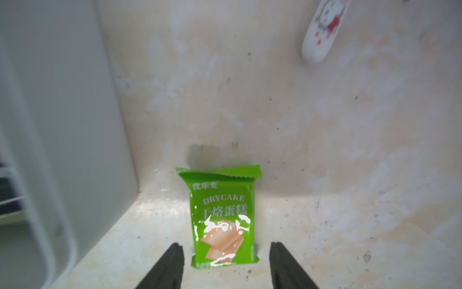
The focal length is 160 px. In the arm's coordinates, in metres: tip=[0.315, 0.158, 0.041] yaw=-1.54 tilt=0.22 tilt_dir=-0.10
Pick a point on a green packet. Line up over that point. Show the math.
Green packet: pixel (222, 195)
Going straight down, the gripper lands at: (228, 226)
Gap right in the picture ≈ -0.004 m
Gap up in the picture ≈ 0.021 m
Picture right, in the arm's axes = (cos(yaw), sin(yaw)) = (cos(-1.54), sin(-1.54)) = (0.031, -1.000)
Picture up, in the arm's axes = (-sin(yaw), cos(yaw)) = (1.000, 0.031)
Move = gap right × picture right + gap up × picture up = -0.004 × (0.031, -1.000) + 0.021 × (1.000, 0.031) = (0.021, 0.005) m
New position = tip + move = (0.315, 0.158) + (0.021, 0.005) = (0.336, 0.163) m
Length of the move = √(0.021² + 0.005²) = 0.022 m
Lined up already (within 0.02 m)? 0.022 ≥ 0.02, so no
